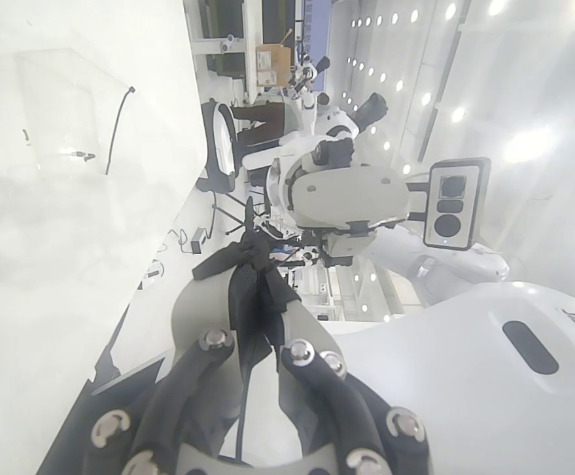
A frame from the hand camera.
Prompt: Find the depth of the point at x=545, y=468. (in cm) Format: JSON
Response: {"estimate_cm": 26.8}

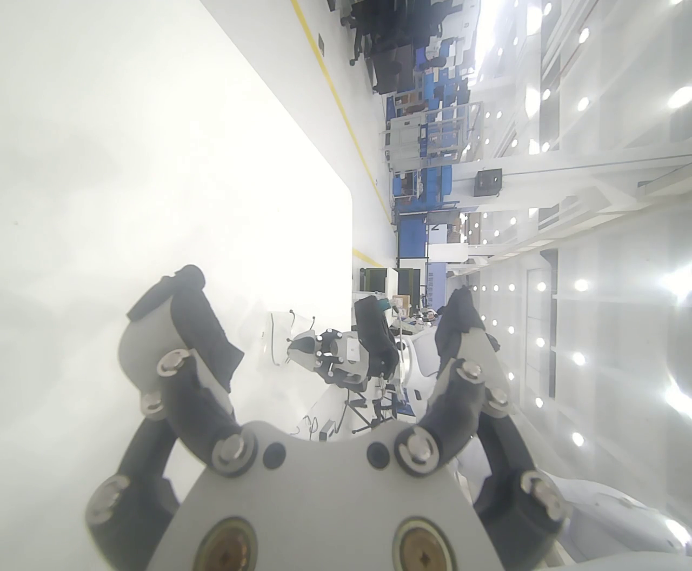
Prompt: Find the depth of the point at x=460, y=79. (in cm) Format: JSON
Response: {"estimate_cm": 441.1}

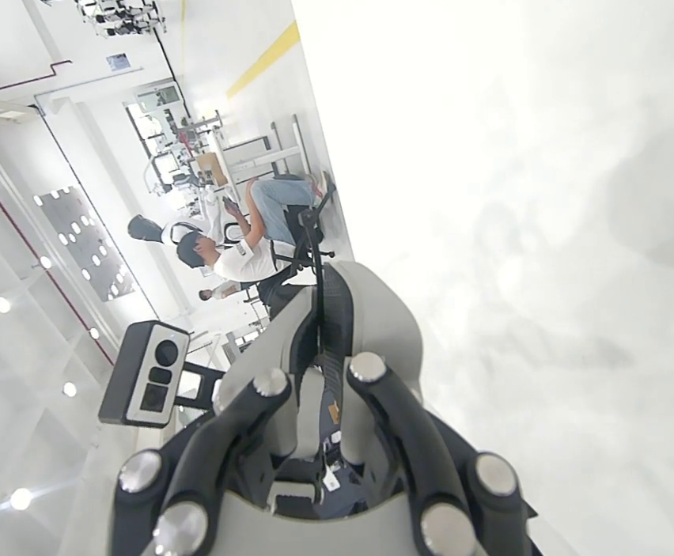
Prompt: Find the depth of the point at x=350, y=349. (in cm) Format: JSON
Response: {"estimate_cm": 9.9}

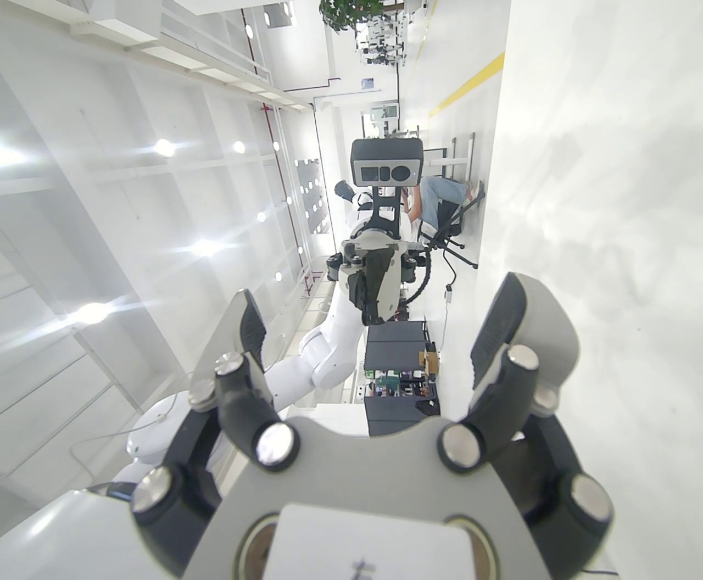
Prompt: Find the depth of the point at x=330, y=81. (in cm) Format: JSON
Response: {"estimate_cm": 588.6}

